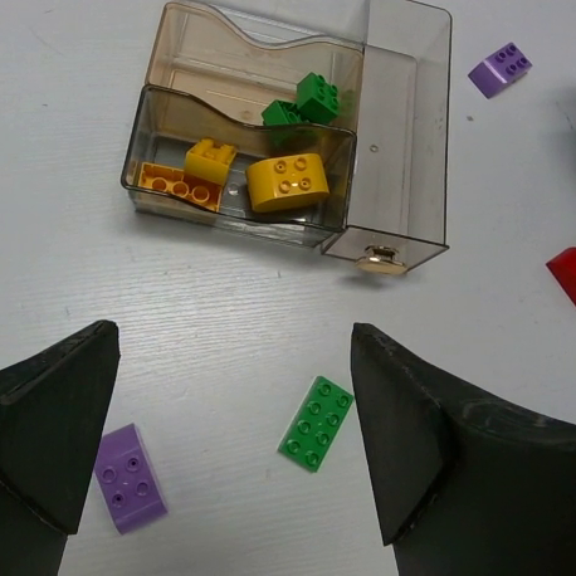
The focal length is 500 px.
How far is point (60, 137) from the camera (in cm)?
40.3
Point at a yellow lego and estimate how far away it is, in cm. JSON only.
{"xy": [282, 182], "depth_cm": 37.3}
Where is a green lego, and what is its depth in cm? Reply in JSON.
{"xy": [304, 444], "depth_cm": 36.4}
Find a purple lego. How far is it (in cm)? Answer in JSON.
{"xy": [123, 469], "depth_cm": 31.0}
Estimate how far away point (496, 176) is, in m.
0.463
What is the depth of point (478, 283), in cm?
43.0
